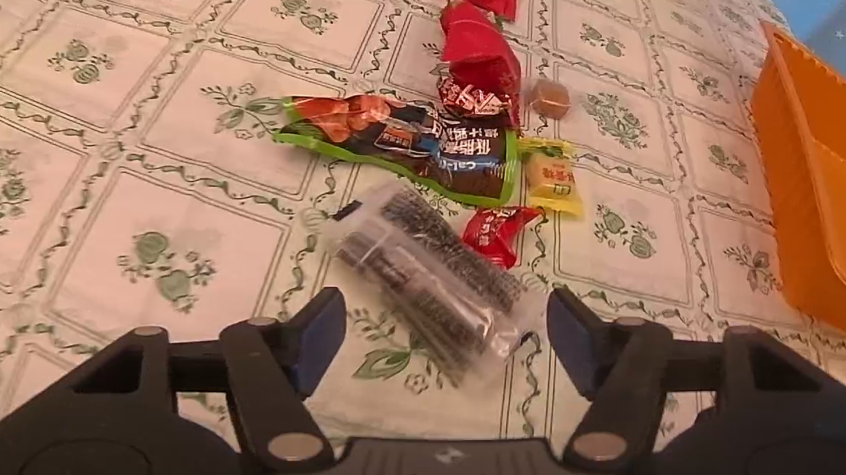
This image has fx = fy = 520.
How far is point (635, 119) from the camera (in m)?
0.325
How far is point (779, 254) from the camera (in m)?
0.291
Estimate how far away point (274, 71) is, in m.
0.256
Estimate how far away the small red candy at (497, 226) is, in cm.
21.8
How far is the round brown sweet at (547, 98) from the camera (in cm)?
29.5
